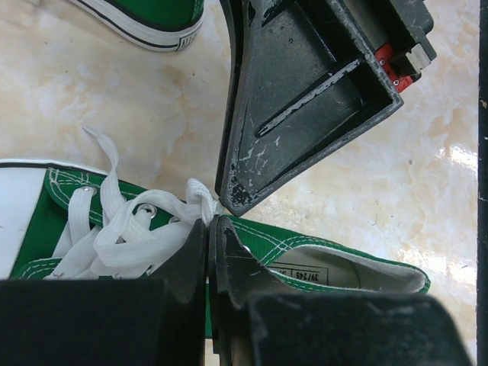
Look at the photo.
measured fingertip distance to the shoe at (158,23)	161 millimeters
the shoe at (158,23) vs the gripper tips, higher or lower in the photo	higher
